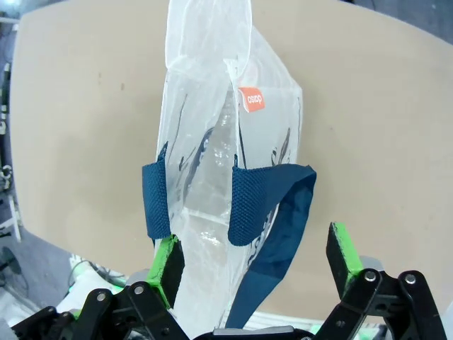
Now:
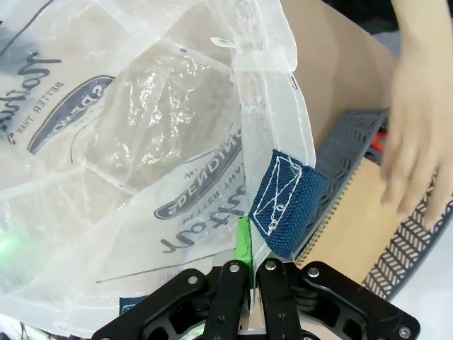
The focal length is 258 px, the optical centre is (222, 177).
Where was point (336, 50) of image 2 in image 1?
[379, 56]
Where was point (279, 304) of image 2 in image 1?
on the gripper
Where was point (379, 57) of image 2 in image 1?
[417, 48]
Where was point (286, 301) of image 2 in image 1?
on the gripper
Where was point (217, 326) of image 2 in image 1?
on the gripper
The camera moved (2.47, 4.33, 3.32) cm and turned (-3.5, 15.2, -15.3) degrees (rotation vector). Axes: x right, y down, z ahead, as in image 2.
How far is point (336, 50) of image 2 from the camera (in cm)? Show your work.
Match in image 1: (379, 56)
Lens distortion: too large to triangulate
Depth ≈ 33.4 cm
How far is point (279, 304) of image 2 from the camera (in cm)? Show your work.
Match in image 1: it moves with the camera, so can't triangulate
Depth ≈ 7.8 cm
